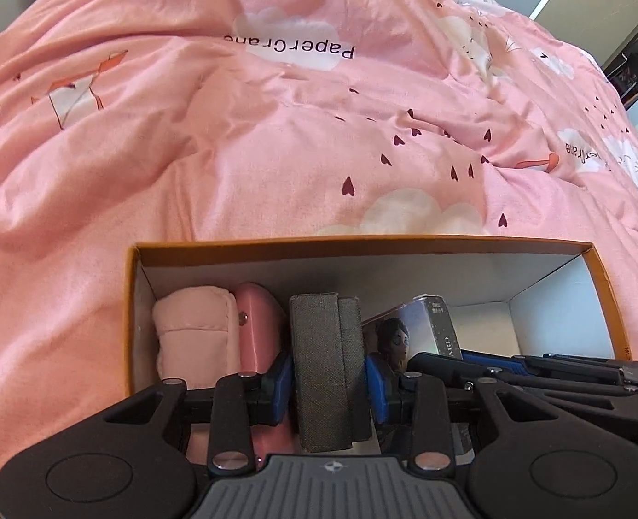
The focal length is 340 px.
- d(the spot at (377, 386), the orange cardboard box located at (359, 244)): 63 mm
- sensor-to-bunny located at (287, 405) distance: not in frame
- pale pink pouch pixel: (190, 330)
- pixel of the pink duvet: (240, 155)
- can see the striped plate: no
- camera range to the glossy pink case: 147 mm
